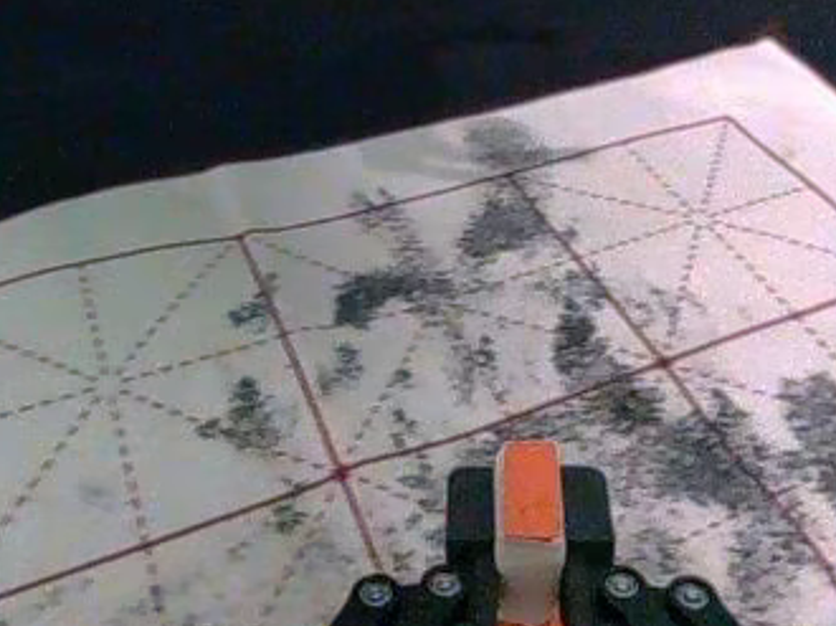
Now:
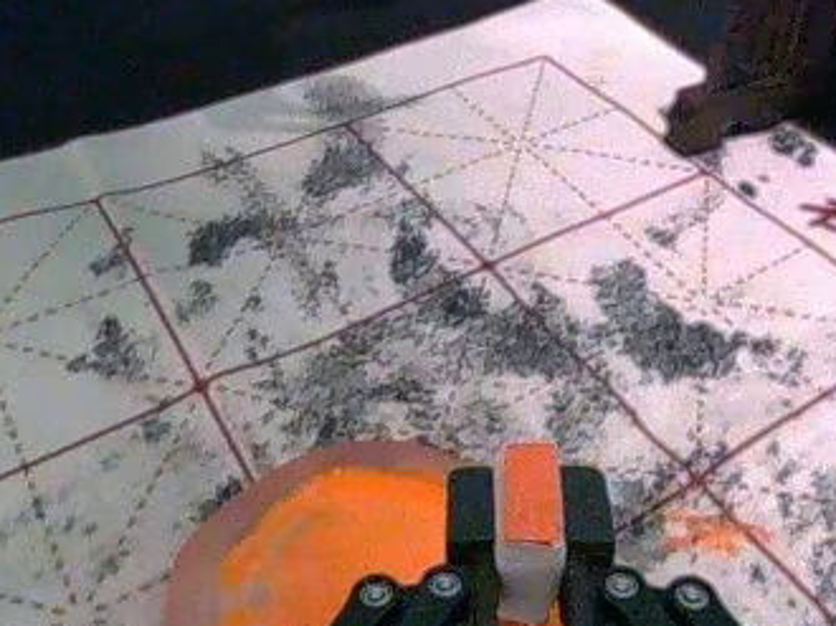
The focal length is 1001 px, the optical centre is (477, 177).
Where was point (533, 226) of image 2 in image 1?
[714, 320]
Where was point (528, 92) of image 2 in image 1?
[709, 157]
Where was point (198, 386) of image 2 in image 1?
[338, 472]
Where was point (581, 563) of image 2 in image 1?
on the gripper
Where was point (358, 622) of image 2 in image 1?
on the gripper
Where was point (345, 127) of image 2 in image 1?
[508, 179]
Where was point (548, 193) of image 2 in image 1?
[731, 282]
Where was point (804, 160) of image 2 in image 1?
out of view
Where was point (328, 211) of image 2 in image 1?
[486, 276]
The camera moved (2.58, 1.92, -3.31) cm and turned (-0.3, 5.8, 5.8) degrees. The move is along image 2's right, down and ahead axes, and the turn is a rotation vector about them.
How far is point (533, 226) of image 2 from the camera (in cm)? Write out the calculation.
In image 1: (714, 320)
Lens distortion: small
With the camera's turn undone = (714, 320) rotated by (0.3, -5.8, -5.8) degrees = (622, 293)
Disparity in x = 622 - 533 = 89 px
Pixels from centre = 622 - 477 = 145 px
Depth = (focal length * move right - pixels from centre * move ahead) / disparity = (1001 * 2.58 - 145 * (-3.31)) / 89 = (2582.58 - (-479.95)) / 89 = 3062.53 / 89 = 34.4 cm
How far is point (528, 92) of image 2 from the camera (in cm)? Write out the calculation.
In image 1: (709, 157)
Lens distortion: small
With the camera's turn undone = (709, 157) rotated by (0.3, -5.8, -5.8) degrees = (601, 134)
Disparity in x = 601 - 528 = 73 px
Pixels from centre = 601 - 477 = 124 px
Depth = (focal length * move right - pixels from centre * move ahead) / disparity = (1001 * 2.58 - 124 * (-3.31)) / 73 = (2582.58 - (-410.44)) / 73 = 2993.02 / 73 = 41.0 cm
